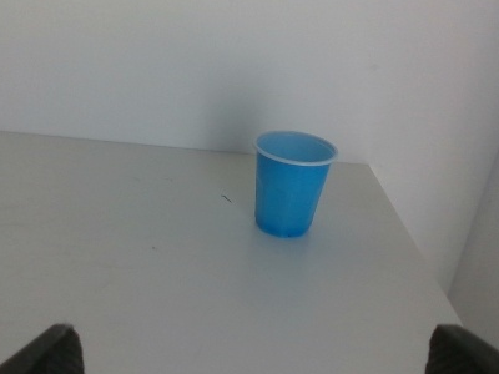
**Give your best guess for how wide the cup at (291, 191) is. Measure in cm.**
about 5.5 cm

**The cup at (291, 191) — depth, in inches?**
about 18.4 in

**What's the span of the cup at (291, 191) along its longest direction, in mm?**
about 94 mm

